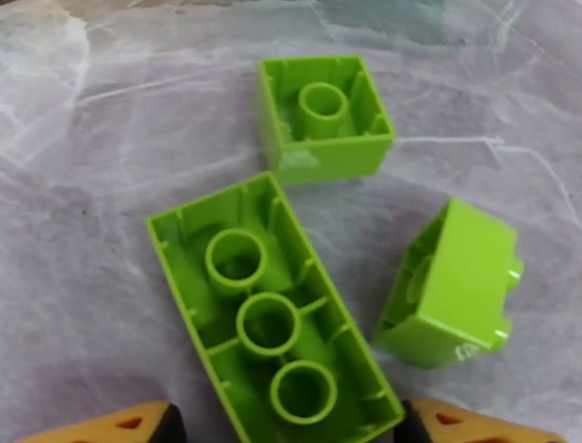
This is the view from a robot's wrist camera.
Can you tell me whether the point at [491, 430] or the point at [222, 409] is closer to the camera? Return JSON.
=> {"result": "point at [491, 430]"}
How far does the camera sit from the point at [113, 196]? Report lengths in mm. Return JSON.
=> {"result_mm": 118}
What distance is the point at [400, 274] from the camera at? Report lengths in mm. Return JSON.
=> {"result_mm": 118}
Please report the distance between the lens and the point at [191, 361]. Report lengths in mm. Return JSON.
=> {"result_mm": 102}
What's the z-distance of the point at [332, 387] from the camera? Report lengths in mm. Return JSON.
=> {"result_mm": 79}
